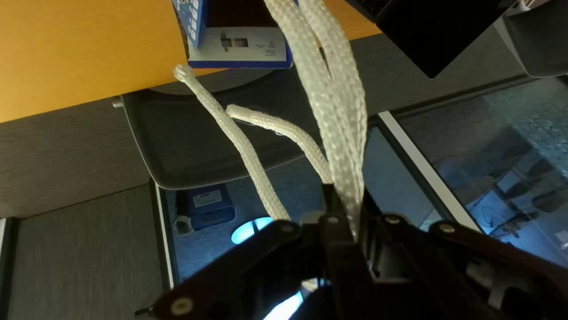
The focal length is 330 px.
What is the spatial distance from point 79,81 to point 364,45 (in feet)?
6.33

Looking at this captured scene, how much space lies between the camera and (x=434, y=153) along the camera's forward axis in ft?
9.74

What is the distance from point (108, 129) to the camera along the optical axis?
6.737ft

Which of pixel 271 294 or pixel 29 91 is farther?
pixel 29 91

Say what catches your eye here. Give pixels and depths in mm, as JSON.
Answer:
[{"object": "office chair", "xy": [191, 144], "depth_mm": 779}]

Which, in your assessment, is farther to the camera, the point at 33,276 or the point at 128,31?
the point at 33,276

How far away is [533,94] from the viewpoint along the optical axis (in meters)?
3.24

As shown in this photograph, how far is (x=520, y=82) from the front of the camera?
3.26 metres

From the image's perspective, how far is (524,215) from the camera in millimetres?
2856

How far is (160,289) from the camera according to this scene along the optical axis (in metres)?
2.09

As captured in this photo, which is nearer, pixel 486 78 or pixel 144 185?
pixel 144 185

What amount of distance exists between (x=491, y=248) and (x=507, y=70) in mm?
3715

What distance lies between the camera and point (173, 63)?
0.71 meters

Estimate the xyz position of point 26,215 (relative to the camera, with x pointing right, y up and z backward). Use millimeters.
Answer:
(-1888, -390, -2370)

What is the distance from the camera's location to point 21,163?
6.537 ft

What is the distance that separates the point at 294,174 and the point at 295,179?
0.10m

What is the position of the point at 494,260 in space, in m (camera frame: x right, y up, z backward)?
(0.066, -0.031, -0.103)

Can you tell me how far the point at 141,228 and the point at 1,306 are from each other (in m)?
0.88
